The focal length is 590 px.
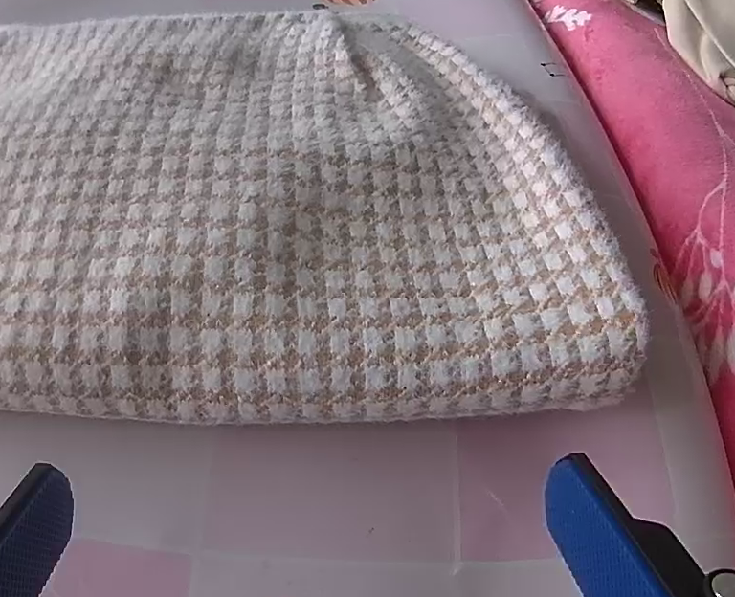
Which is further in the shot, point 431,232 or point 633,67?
point 633,67

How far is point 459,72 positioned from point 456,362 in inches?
8.18

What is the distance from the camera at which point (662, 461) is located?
227mm

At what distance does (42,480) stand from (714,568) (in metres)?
0.247

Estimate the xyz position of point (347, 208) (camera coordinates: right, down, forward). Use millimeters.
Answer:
(-8, -38, 245)

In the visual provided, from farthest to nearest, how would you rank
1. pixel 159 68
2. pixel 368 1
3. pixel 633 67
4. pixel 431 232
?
pixel 368 1
pixel 633 67
pixel 159 68
pixel 431 232

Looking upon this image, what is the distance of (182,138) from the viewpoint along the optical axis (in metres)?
0.246

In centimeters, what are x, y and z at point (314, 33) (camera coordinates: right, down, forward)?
(-3.0, -16.2, 33.5)

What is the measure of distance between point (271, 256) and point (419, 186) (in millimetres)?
79

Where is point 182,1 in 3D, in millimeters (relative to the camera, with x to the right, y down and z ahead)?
(-175, -294, 505)

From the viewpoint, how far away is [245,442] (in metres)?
0.226

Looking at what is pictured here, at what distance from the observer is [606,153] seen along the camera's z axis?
0.363 m

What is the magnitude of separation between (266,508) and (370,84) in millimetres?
222

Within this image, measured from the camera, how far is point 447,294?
0.225m

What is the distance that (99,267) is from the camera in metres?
0.205

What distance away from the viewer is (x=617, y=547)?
0.264ft

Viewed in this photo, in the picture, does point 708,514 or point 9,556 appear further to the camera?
point 708,514

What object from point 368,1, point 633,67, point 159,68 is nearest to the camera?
point 159,68

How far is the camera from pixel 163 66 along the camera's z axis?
29.3 centimetres

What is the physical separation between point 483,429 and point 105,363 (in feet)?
0.505

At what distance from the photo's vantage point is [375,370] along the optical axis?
204mm

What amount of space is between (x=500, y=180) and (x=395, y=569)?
0.181 m

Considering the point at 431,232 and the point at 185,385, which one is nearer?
the point at 185,385
